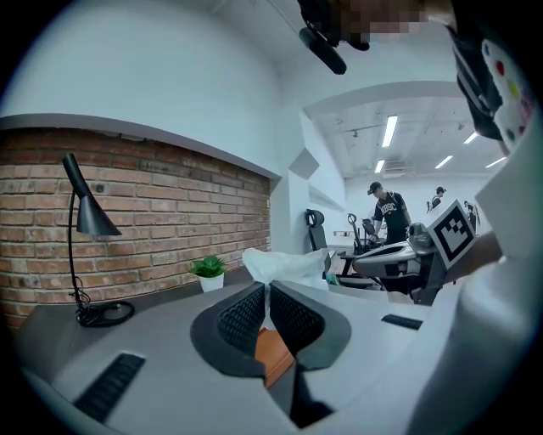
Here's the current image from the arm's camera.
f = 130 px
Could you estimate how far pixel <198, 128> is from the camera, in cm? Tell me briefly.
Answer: From where the picture was taken, pixel <198, 128> is about 47.6 cm away.
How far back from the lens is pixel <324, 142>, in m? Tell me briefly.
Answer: The distance between the lens and pixel <324, 142> is 2.788 m.
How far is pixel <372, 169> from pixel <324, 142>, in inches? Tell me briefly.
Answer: The direct distance between pixel <372, 169> and pixel <324, 142> works out to 132.7 in.
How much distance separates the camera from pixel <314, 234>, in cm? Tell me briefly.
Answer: Pixel <314, 234> is at a depth of 100.5 cm.
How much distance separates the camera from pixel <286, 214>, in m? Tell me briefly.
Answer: Pixel <286, 214> sits 1.026 m from the camera.
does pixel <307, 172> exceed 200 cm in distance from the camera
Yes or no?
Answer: No.
